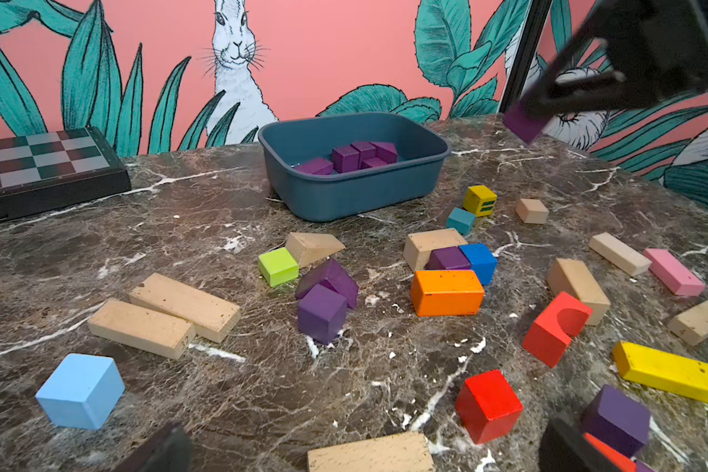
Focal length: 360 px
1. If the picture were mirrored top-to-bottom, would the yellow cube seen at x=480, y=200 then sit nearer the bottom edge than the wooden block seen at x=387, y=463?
yes
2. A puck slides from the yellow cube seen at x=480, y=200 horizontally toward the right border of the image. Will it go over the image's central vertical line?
no
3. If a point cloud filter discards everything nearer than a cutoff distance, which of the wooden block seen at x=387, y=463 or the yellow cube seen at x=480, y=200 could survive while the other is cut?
the yellow cube
